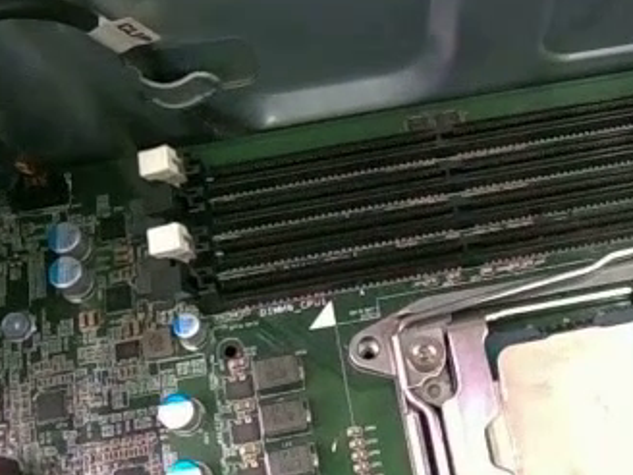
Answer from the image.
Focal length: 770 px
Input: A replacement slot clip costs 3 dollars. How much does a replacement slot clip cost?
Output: A replacement slot clip costs 3 dollars.
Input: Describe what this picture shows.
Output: It shows a close view of a green computer circuit board with long black slots, white clips and many small electronic parts.
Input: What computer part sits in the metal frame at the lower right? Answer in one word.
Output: Processor
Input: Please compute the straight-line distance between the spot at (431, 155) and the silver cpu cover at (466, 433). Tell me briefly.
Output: roughly 71 millimeters
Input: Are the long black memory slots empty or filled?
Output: The memory slots are empty.
